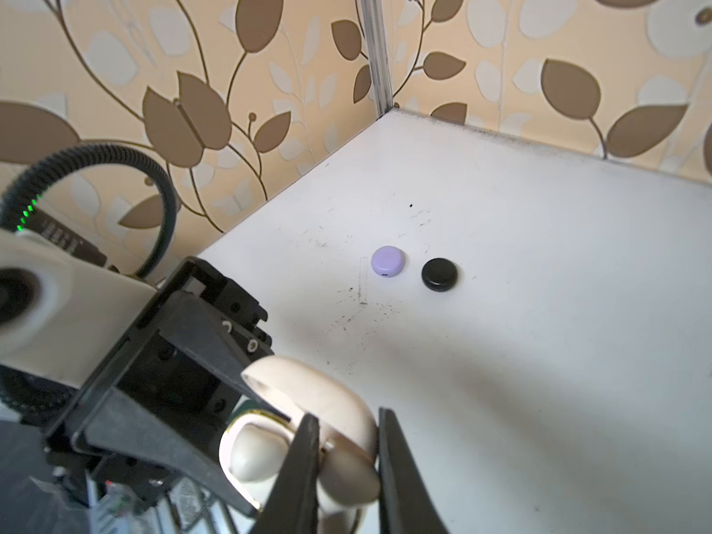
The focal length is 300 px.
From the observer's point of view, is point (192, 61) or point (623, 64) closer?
point (623, 64)

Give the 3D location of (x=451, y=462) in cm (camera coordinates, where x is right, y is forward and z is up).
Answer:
(9.4, 30.6, -18.2)

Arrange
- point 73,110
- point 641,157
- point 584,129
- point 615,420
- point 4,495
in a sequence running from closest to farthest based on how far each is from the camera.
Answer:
1. point 615,420
2. point 4,495
3. point 73,110
4. point 641,157
5. point 584,129

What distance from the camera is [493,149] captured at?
1.941 ft

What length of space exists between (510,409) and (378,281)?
0.718 feet

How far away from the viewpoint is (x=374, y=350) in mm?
392

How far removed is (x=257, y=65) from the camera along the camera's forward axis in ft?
1.885

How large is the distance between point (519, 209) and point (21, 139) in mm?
747

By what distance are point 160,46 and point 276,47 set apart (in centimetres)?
21.1

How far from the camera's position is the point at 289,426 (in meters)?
0.107

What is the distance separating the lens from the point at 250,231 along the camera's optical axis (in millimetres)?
599

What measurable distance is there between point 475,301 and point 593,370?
0.134 meters

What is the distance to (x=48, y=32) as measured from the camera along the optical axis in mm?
382

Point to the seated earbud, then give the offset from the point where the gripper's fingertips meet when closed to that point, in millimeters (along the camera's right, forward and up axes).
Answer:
(254,455), offset (-29, 3, -10)

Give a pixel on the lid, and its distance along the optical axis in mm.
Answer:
(314, 392), 101 mm

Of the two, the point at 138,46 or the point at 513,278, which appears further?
the point at 138,46

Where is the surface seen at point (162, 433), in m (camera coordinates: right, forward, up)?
(-0.075, 0.115, -0.060)

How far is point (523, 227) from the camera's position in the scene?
1.515 feet

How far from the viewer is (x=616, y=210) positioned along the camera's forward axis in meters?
0.446
